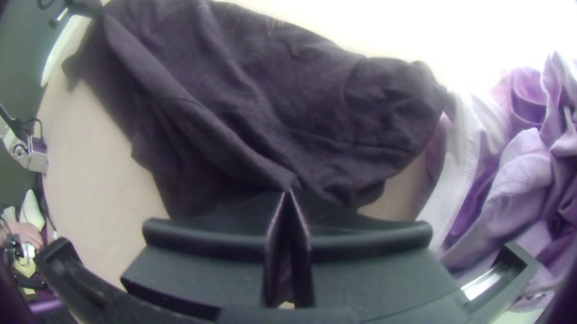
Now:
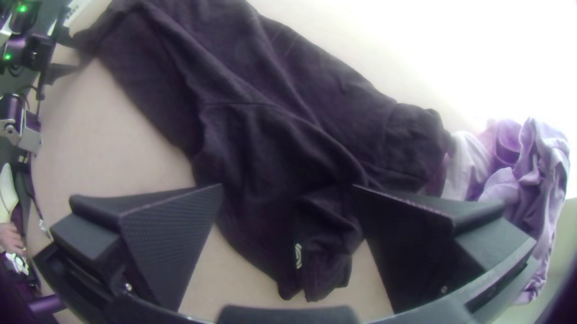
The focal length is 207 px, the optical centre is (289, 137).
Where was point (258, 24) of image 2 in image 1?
[207, 10]
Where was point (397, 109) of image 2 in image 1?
[362, 65]
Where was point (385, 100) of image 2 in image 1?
[345, 56]
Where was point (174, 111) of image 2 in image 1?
[133, 112]
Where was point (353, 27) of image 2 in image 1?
out of view
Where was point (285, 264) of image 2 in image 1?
hidden
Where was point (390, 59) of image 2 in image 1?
[361, 13]
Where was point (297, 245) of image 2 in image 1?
hidden
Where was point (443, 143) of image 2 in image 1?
[436, 100]
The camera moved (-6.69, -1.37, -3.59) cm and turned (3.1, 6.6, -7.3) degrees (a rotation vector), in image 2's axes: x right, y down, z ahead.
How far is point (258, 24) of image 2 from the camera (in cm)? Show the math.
In image 1: (207, 10)
Lens distortion: too large to triangulate
Depth by eye ~ 24.1 cm
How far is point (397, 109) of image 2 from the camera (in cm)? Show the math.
In image 1: (362, 65)
Lens distortion: too large to triangulate
Depth by eye ~ 19.6 cm
